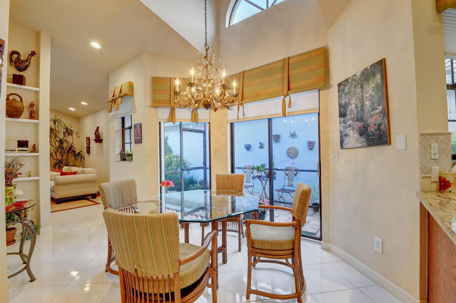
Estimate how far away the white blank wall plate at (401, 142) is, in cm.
147.0
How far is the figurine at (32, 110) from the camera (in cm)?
295.0
